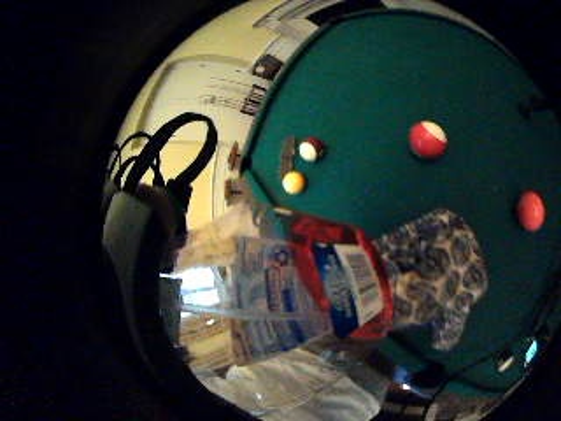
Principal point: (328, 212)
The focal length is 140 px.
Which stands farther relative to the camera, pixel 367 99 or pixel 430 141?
pixel 367 99

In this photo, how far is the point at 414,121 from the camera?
0.18m

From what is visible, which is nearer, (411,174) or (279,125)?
(411,174)

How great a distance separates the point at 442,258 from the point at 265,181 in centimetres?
58.8

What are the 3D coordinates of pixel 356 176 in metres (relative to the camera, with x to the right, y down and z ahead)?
(0.055, -0.072, 0.277)

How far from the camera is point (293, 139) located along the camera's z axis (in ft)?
1.27

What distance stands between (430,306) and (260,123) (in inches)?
29.87

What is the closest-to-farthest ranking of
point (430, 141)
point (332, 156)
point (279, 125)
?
point (430, 141)
point (332, 156)
point (279, 125)

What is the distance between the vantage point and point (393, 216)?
23.4 cm

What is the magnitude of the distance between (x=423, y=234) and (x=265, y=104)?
720 mm

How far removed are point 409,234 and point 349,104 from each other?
29.1 cm

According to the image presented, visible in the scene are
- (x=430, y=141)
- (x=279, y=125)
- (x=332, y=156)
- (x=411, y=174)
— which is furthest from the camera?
(x=279, y=125)

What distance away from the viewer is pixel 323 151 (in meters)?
0.32

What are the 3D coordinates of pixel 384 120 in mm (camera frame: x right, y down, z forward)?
(103, -171, 217)

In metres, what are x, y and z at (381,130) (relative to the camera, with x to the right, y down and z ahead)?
(0.096, -0.151, 0.226)

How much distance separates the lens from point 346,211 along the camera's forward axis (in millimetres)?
301

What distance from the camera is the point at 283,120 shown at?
17.01 inches

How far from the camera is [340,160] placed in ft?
0.98

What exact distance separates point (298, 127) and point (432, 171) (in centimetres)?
37.4

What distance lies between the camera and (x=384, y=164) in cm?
23.4

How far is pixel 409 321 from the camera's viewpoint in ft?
0.38

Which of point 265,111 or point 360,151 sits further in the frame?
point 265,111
